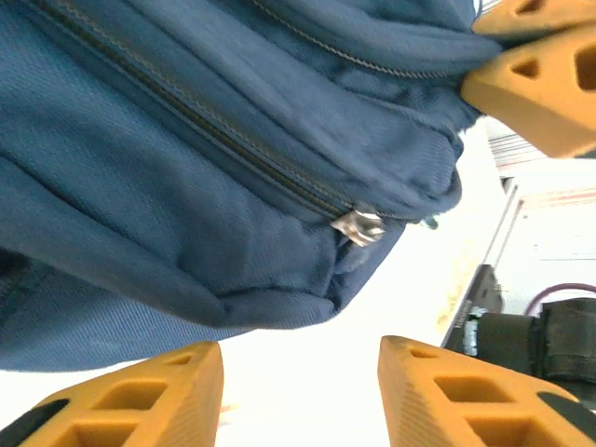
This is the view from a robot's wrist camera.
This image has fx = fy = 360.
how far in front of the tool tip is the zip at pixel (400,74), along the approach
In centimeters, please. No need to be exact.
Around 2 cm forward.

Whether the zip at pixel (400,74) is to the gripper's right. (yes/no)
Yes.

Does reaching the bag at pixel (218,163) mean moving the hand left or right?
The answer is left.

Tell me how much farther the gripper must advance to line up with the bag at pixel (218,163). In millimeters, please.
The bag at pixel (218,163) is 9 mm ahead.

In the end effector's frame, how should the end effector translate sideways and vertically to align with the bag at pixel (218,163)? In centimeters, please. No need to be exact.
It's 2 cm left and 5 cm up in the gripper's frame.

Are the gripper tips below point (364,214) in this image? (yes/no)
Yes.

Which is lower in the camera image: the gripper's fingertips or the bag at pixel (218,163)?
The gripper's fingertips are lower in the camera image.

